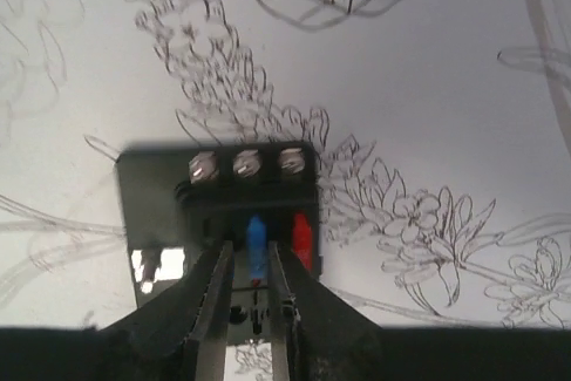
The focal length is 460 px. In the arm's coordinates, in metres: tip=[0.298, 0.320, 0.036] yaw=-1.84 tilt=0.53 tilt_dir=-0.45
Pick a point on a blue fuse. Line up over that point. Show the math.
Blue fuse: at (257, 229)
Going straight down, the gripper lands at: (237, 236)
Offset right in the image ≈ 0.007 m
Offset up in the image ≈ 0.002 m
Image right, in the arm's axes = (cos(yaw), sin(yaw)) = (cos(-1.84), sin(-1.84)) = (-0.266, -0.964)
Image up, in the arm's axes = (-sin(yaw), cos(yaw)) = (0.964, -0.266)
Move = offset right × image right + offset up × image up = 0.007 × (-0.266, -0.964) + 0.002 × (0.964, -0.266) = (0.000, -0.007) m
New position = tip + move = (0.298, 0.320) + (0.000, -0.007) = (0.298, 0.313) m
Distance to move = √(0.000² + (-0.007)²) = 0.007 m
Lined up before moving (within 0.02 m)? 0.007 < 0.02, so yes
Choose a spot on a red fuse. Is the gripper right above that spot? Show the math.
Red fuse: at (301, 231)
Going straight down, the gripper lands at: (237, 236)
Offset right in the image ≈ 0.022 m
Offset up in the image ≈ 0.002 m
Image right, in the arm's axes = (cos(yaw), sin(yaw)) = (cos(-1.84), sin(-1.84)) = (-0.266, -0.964)
Image up, in the arm's axes = (-sin(yaw), cos(yaw)) = (0.964, -0.266)
Move = offset right × image right + offset up × image up = 0.022 × (-0.266, -0.964) + 0.002 × (0.964, -0.266) = (-0.004, -0.022) m
New position = tip + move = (0.298, 0.320) + (-0.004, -0.022) = (0.294, 0.298) m
Distance to move = √((-0.004)² + (-0.022)²) = 0.022 m
Lined up (within 0.02 m)? 0.022 ≥ 0.02, so no
